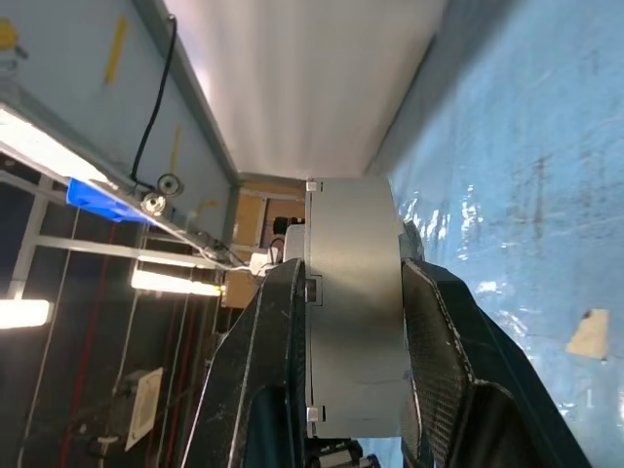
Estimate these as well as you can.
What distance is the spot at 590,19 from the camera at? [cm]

It's 22.6 cm away.

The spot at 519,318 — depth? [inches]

Its depth is about 9.8 in.

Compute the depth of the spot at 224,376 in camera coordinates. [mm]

The spot at 224,376 sits about 63 mm away.

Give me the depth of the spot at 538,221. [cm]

The spot at 538,221 sits about 24.4 cm away.

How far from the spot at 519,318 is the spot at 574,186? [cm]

Looks like 8.9 cm.

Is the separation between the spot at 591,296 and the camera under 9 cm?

No

